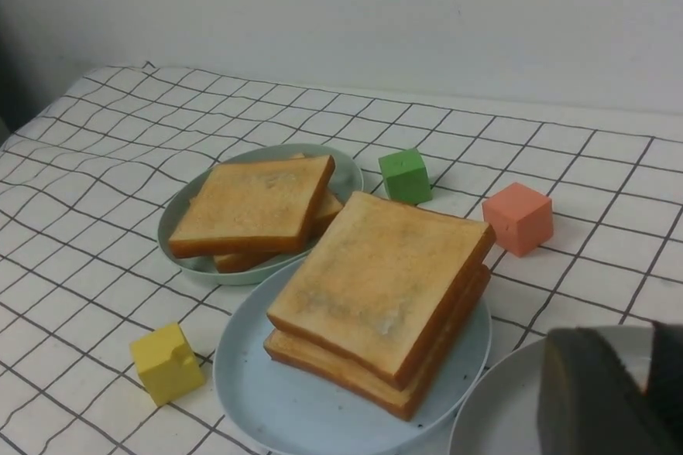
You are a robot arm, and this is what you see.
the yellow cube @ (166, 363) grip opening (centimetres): 3.7
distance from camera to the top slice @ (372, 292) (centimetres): 44.5
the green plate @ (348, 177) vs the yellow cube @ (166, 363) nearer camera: yellow cube
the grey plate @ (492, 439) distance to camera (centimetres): 39.6
